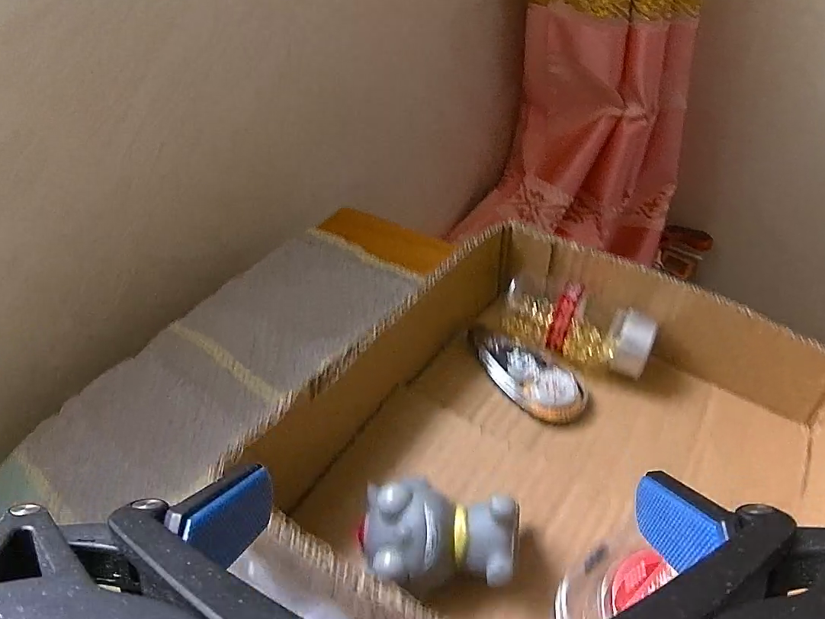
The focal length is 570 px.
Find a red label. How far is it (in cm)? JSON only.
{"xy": [570, 297], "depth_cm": 33.0}
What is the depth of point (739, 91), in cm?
81.4
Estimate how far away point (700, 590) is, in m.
0.065
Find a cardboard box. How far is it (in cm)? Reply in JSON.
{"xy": [748, 411], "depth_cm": 32.8}
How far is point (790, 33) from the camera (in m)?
0.703
